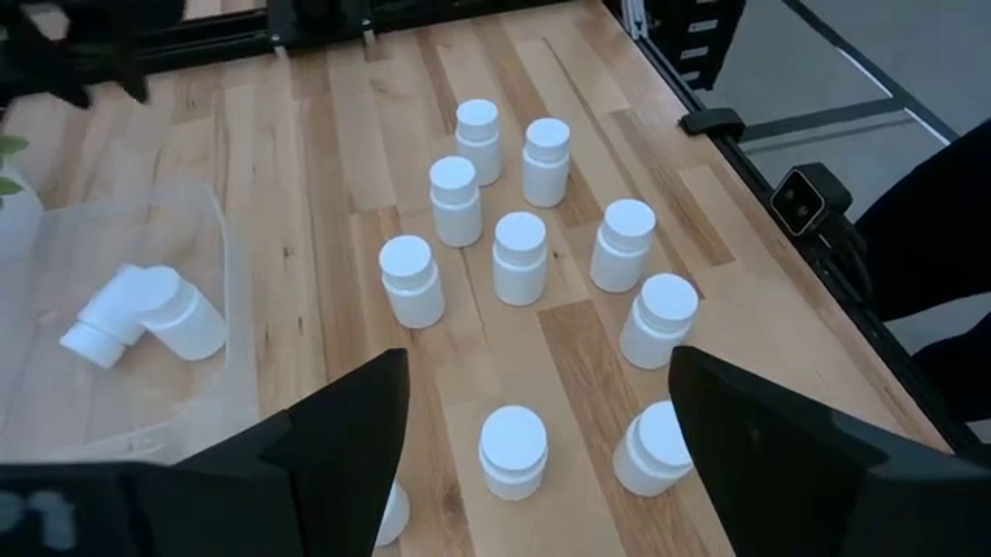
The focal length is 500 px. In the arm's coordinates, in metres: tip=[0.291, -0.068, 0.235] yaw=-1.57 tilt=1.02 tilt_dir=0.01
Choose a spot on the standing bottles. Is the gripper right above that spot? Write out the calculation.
Standing bottles: at (519, 256)
Going straight down, the gripper lands: below the picture
Gap right in the picture ≈ 0.000 m
Gap up in the picture ≈ 0.179 m
Picture right, in the arm's axes = (cos(yaw), sin(yaw)) = (cos(-1.57), sin(-1.57)) = (0.001, -1.000)
Picture up, in the arm's axes = (-sin(yaw), cos(yaw)) = (1.000, 0.001)
Move = gap right × picture right + gap up × picture up = 0.000 × (0.001, -1.000) + 0.179 × (1.000, 0.001) = (0.179, 0.000) m
Target = tip + move = (0.291, -0.068) + (0.179, 0.000) = (0.470, -0.068) m
Distance to move = √(0.179² + 0.000²) = 0.179 m
Lined up (within 0.02 m)? 0.179 ≥ 0.02, so no
